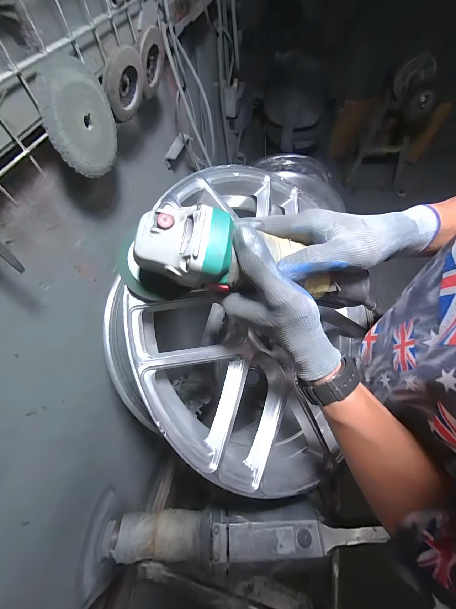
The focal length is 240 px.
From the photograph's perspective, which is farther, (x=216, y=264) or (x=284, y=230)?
(x=284, y=230)

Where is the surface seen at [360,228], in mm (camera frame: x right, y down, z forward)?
(125, -72, 224)

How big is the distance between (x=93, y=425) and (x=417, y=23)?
1.95 metres

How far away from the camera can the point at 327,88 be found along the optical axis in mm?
1292

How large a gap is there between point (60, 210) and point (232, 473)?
465mm

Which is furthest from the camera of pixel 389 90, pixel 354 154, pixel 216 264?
pixel 354 154

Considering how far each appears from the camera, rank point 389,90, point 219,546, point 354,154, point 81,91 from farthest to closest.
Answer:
point 354,154 → point 389,90 → point 219,546 → point 81,91

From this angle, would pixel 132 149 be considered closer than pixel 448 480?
No

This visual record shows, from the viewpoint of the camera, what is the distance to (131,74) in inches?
14.46

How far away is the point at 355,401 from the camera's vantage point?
22.5 cm

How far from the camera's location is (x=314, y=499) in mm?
430

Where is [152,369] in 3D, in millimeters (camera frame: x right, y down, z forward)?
(-87, 76, 275)

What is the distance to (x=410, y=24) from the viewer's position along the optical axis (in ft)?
3.39

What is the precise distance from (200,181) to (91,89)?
0.603 feet

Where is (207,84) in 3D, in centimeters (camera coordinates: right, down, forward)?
(-7.9, -83.6, 90.5)

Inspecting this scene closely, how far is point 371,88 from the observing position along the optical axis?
1312 mm

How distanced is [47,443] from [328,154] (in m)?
2.07

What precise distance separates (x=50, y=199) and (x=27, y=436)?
1.239 ft

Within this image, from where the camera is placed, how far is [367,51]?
3.614ft

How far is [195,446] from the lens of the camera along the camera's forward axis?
0.939ft

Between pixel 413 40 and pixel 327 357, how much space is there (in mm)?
1730

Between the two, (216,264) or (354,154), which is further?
(354,154)

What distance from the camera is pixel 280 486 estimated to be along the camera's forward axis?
0.33 meters
